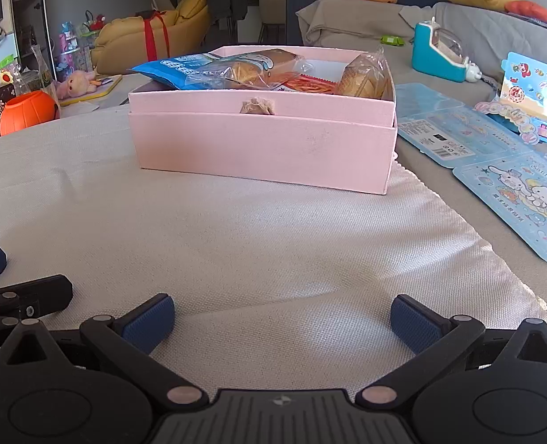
What's the camera's distance to the pale cloth located at <259, 240>, in m?
Answer:
0.189
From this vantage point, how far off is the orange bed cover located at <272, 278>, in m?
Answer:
Can't see any orange bed cover.
The spot at pixel <219, 202> is how far from the camera, in m?
Answer:
0.219
Do you have the pink box in sight?
Answer:
Yep.
